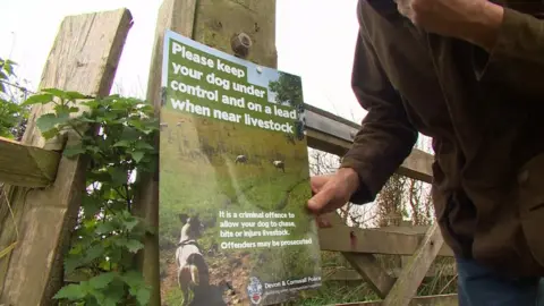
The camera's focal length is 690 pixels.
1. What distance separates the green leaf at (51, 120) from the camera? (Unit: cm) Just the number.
163
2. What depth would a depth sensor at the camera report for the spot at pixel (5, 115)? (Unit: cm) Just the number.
202
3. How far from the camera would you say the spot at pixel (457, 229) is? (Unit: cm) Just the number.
168
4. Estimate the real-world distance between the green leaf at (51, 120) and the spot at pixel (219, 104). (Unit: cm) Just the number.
41
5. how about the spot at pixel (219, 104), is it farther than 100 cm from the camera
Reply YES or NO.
YES
